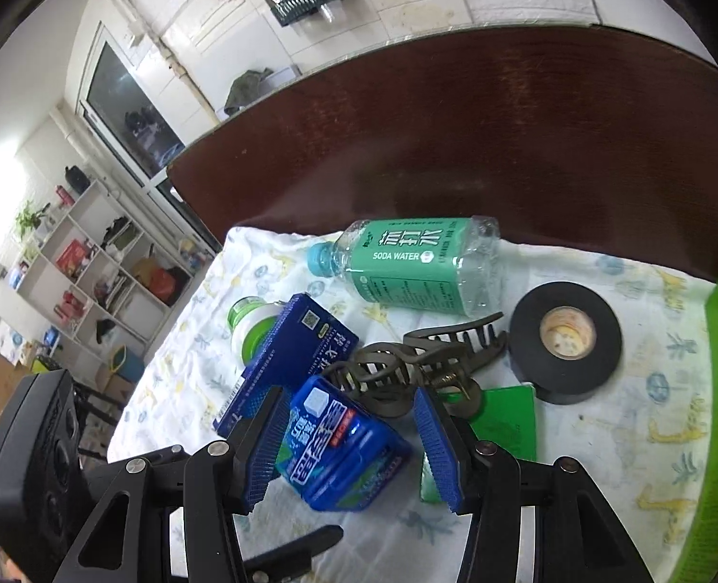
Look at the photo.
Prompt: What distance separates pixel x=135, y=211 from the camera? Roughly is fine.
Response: Roughly 67in from the viewpoint.

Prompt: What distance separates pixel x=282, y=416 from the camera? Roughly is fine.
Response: Roughly 4in from the viewpoint.

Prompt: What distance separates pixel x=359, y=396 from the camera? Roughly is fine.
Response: Roughly 6in from the viewpoint.

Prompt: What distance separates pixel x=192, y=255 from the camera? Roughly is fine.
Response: Roughly 82in from the viewpoint.

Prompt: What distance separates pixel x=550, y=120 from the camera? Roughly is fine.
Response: Roughly 5in from the viewpoint.

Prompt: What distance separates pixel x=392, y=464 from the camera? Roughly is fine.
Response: Roughly 5in from the viewpoint.

